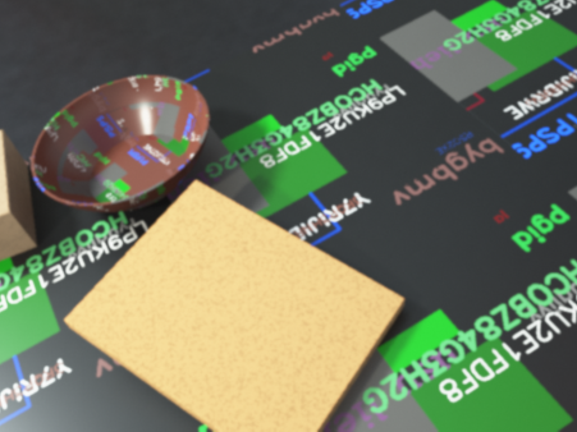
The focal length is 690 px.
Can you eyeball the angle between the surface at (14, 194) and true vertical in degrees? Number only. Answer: 1
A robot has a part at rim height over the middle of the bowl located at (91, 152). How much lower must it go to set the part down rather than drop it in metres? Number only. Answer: 0.04
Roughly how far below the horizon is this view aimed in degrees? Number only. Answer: 49
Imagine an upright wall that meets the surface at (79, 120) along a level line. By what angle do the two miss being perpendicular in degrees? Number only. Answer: 58
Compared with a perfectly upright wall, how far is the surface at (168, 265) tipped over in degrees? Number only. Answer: 79
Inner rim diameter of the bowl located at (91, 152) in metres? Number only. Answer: 0.13
